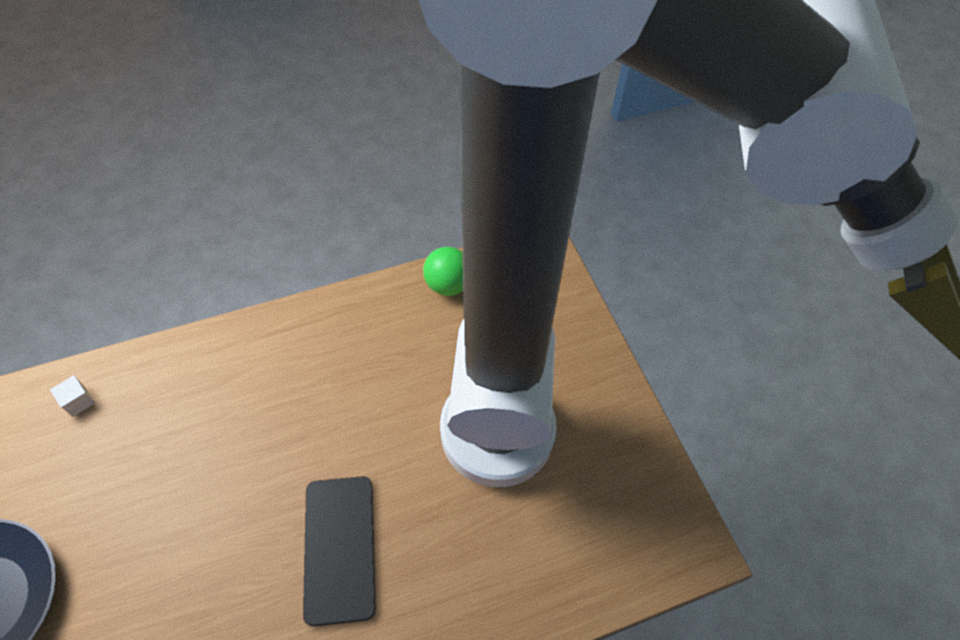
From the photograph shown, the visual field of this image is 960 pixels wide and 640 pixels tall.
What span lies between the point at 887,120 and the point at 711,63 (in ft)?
0.478

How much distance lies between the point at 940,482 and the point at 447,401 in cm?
144.7

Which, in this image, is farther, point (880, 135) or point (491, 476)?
point (491, 476)

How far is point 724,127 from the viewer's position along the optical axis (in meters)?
2.323

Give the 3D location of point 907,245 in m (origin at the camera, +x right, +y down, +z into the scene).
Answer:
(0.318, -0.055, 0.528)

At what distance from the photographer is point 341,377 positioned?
919 millimetres

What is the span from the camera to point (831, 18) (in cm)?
48.0

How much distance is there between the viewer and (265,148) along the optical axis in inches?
87.87

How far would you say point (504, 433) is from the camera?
73.3 centimetres

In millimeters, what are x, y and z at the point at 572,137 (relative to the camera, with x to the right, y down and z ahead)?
(55, -108, 419)

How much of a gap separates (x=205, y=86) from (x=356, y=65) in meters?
0.507

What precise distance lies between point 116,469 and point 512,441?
1.582 feet

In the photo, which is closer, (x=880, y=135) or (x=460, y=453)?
(x=880, y=135)

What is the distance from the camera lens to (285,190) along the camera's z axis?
2.143 meters

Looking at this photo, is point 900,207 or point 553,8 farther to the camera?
point 900,207

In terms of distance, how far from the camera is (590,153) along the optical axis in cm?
224.9

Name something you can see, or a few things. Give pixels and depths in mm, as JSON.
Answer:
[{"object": "phone", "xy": [339, 552], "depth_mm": 795}]

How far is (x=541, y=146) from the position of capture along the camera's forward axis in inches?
16.24
